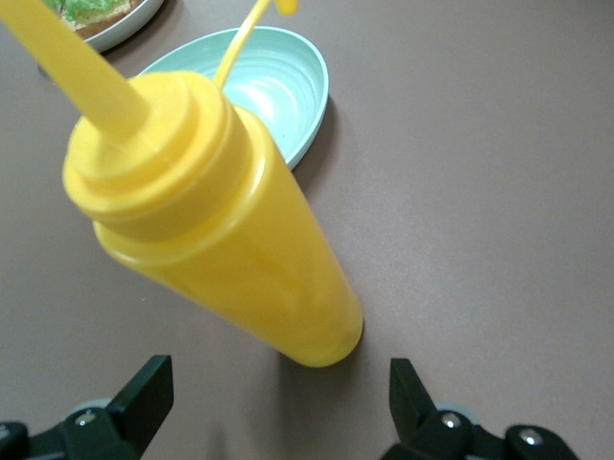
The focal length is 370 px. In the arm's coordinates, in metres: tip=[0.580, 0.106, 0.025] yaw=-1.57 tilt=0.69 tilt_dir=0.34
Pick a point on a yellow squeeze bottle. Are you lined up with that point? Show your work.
Yellow squeeze bottle: at (184, 184)
Where the gripper would land if it went straight down: (285, 366)
Error right in the picture ~ 0.021 m, ignoring height (the point only appears left of the landing spot because of the viewpoint)
Error up in the picture ~ 0.011 m
Picture right, in the arm's axes = (cos(yaw), sin(yaw)) = (cos(-1.57), sin(-1.57)) = (0.001, -1.000)
Picture up, in the arm's axes = (-sin(yaw), cos(yaw)) = (1.000, 0.001)
Move = error right * picture right + error up * picture up = 0.021 * (0.001, -1.000) + 0.011 * (1.000, 0.001) = (0.011, -0.021) m
Goal = tip + move = (0.580, 0.106) + (0.011, -0.021) = (0.591, 0.085) m
Length of the move = sqrt(0.011**2 + (-0.021)**2) = 0.024 m
Lined up (within 0.02 m)? 0.024 >= 0.02, so no
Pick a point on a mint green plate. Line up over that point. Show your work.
Mint green plate: at (278, 80)
Where the gripper would land if it went straight down: (285, 366)
Error right in the picture ~ -0.017 m
Error up in the picture ~ 0.229 m
Picture right, in the arm's axes = (cos(yaw), sin(yaw)) = (cos(-1.57), sin(-1.57)) = (0.001, -1.000)
Picture up, in the arm's axes = (-sin(yaw), cos(yaw)) = (1.000, 0.001)
Move = error right * picture right + error up * picture up = -0.017 * (0.001, -1.000) + 0.229 * (1.000, 0.001) = (0.229, 0.017) m
Goal = tip + move = (0.580, 0.106) + (0.229, 0.017) = (0.809, 0.123) m
Length of the move = sqrt(0.229**2 + 0.017**2) = 0.230 m
Lined up before the move (within 0.02 m)? 0.230 >= 0.02, so no
